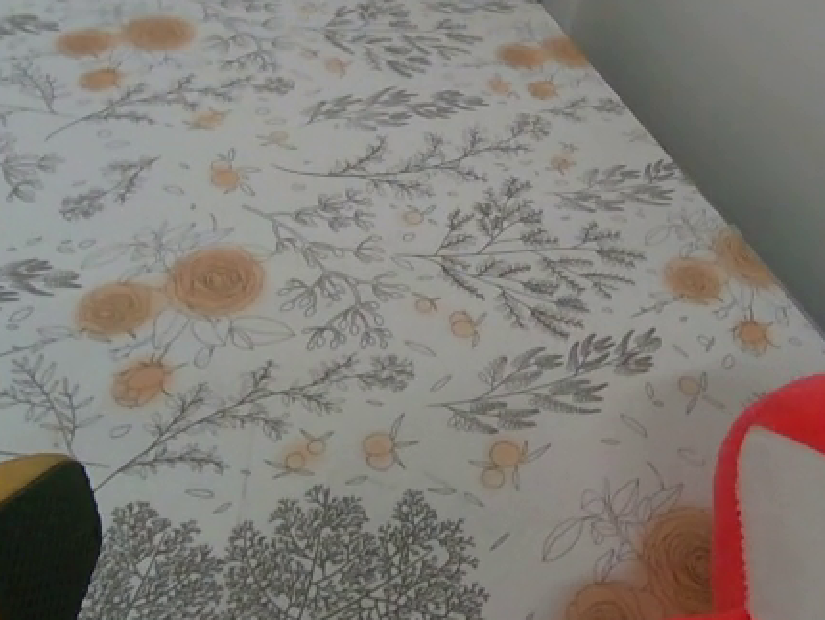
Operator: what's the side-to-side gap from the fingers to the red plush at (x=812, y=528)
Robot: 91 millimeters right
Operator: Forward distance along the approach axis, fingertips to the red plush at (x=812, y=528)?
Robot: 74 millimeters
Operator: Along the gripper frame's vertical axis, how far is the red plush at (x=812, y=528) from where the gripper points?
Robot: 91 millimeters down
